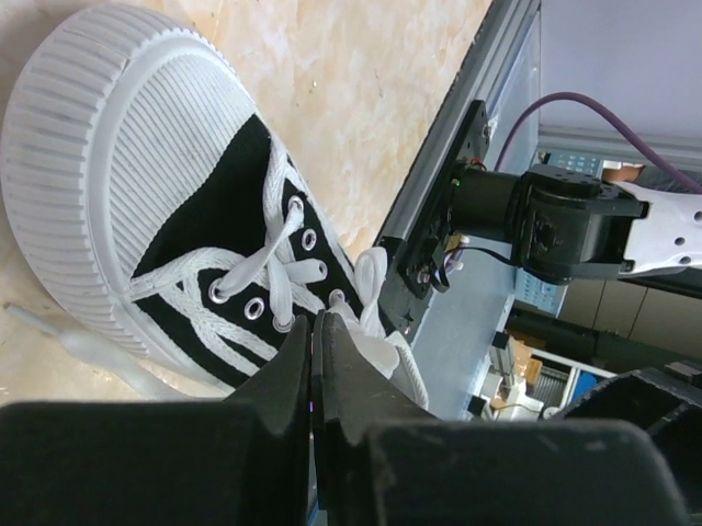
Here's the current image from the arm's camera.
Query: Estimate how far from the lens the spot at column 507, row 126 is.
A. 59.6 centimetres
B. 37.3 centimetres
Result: A
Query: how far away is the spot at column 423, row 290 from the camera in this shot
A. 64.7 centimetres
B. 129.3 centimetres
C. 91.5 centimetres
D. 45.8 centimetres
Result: D
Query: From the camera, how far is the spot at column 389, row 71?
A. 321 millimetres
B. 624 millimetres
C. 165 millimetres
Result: A
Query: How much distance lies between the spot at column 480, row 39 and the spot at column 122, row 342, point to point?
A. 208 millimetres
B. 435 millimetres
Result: B
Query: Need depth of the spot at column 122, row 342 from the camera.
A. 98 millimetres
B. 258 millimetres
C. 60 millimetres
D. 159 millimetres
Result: D
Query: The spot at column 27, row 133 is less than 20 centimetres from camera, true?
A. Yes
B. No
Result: A
